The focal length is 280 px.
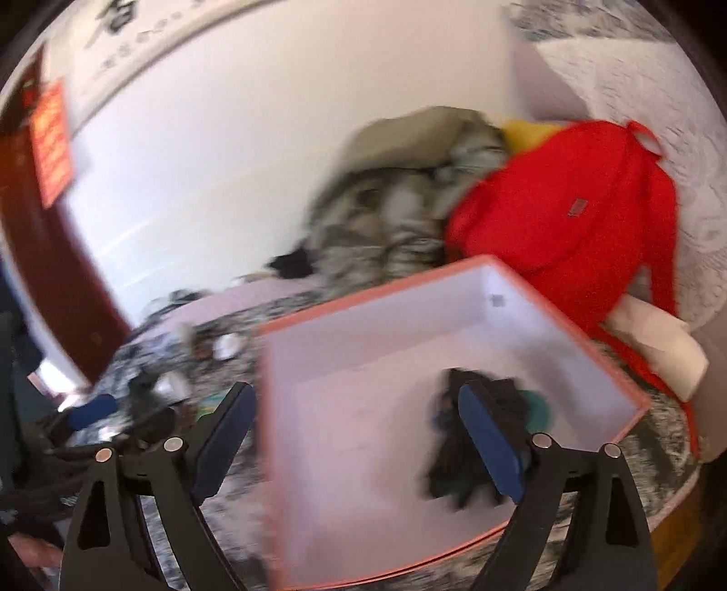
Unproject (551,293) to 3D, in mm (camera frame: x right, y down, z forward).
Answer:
(284, -18, 341)

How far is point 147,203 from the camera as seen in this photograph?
0.648 m

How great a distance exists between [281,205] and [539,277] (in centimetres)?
65.4

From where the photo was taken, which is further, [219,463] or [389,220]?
[389,220]

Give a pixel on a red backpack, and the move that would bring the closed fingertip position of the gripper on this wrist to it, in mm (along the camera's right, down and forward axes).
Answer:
(568,227), offset (301, -149, 178)

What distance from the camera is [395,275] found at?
460 mm

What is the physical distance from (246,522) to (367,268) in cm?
41.1

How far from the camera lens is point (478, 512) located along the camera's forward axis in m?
0.192

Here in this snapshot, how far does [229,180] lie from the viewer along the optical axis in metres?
0.659

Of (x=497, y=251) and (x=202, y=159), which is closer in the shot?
(x=497, y=251)

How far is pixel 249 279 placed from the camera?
0.668 meters

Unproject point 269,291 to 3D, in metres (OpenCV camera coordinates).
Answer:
(-0.195, -0.032, 0.591)

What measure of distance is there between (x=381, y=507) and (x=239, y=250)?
2.564 ft

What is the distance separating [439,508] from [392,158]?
0.481 meters

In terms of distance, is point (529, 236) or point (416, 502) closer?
point (416, 502)

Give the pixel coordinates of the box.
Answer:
(364, 409)

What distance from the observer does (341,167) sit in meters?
0.427

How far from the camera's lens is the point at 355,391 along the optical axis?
0.349 m

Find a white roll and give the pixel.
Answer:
(659,355)

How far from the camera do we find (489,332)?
37.1 centimetres
